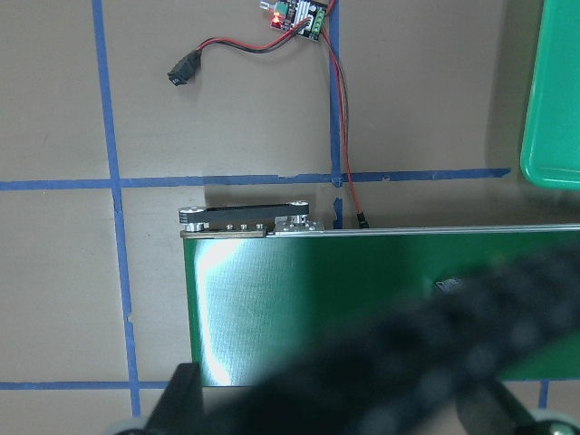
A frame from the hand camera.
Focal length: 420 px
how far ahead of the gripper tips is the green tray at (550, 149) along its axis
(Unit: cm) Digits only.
29.5
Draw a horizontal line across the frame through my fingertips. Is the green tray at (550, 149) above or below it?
above
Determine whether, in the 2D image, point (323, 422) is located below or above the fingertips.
below
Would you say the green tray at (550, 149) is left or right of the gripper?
right
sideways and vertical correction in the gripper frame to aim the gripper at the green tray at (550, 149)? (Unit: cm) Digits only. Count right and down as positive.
(25.6, -9.8)
